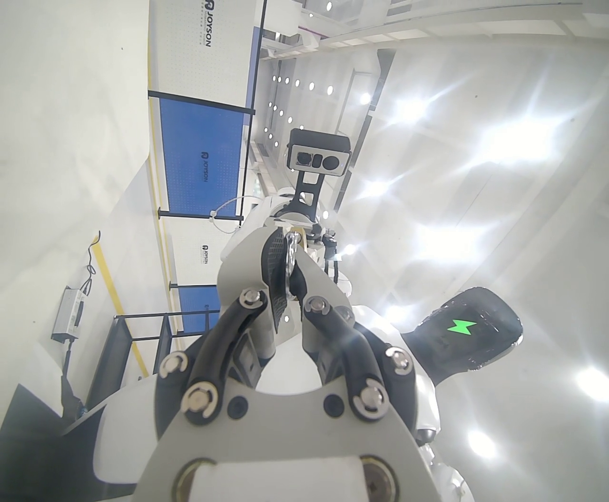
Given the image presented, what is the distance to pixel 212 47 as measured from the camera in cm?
210.9

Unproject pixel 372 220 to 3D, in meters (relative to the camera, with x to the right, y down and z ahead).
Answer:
(1.661, -0.651, 4.916)

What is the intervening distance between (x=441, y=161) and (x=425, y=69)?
1.698 metres

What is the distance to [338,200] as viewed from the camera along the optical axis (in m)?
5.868

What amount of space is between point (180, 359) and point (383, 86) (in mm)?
5840

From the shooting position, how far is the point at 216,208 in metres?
3.197

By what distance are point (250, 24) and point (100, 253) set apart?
8.032ft

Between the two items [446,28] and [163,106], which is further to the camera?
[446,28]

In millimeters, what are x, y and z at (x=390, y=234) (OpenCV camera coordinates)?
(1896, -335, 4532)

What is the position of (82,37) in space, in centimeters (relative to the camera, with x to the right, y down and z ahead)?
(-23.8, -23.8, 21.9)

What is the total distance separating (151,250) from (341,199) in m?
4.403

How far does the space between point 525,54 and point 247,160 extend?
12.810ft

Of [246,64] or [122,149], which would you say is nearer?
[122,149]

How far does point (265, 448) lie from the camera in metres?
0.051

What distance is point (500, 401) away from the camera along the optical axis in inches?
109.41

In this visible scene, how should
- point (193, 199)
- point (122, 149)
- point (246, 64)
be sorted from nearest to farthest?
point (122, 149), point (246, 64), point (193, 199)

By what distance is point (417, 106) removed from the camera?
391.6 centimetres

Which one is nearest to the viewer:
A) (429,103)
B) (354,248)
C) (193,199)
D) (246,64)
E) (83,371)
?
(83,371)

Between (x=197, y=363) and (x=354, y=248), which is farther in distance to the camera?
(x=354, y=248)

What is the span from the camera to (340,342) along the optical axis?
7.6 centimetres

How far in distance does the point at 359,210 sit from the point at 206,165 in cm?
352.4

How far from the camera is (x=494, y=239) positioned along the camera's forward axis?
3050 mm

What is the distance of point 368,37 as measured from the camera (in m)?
4.139
